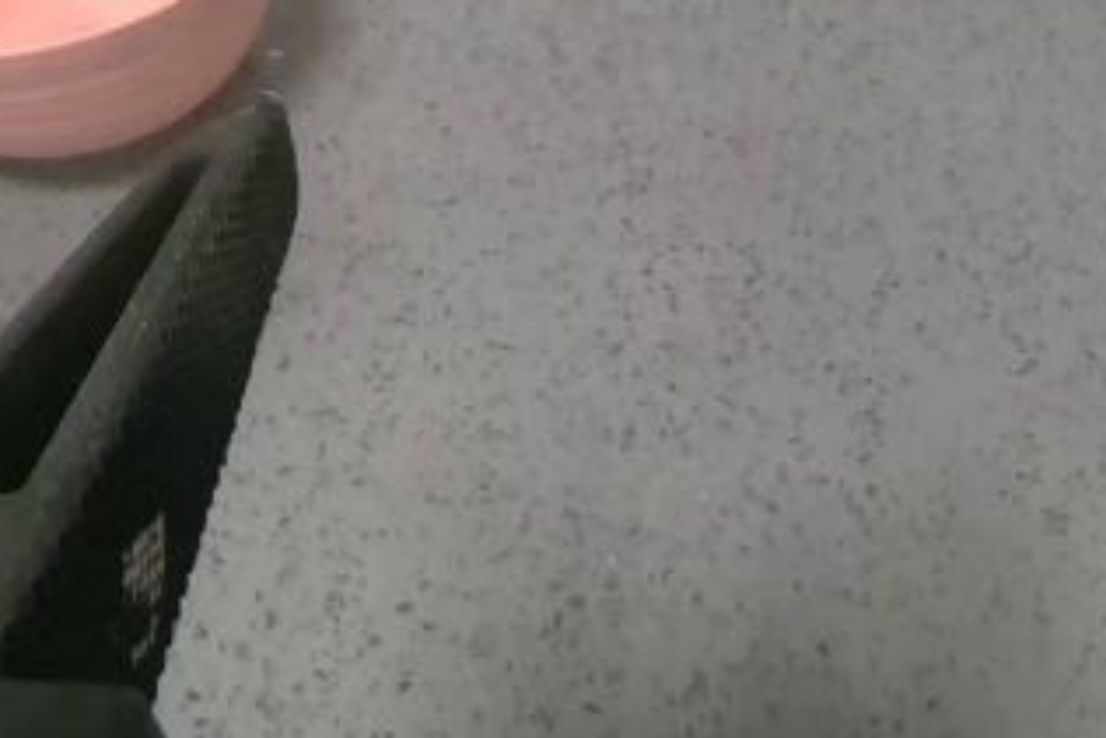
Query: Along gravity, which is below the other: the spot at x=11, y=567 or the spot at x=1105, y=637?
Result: The spot at x=1105, y=637 is lower.
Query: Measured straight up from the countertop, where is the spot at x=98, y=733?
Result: It's 193 millimetres up.
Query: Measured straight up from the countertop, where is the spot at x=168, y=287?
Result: Its height is 185 millimetres.
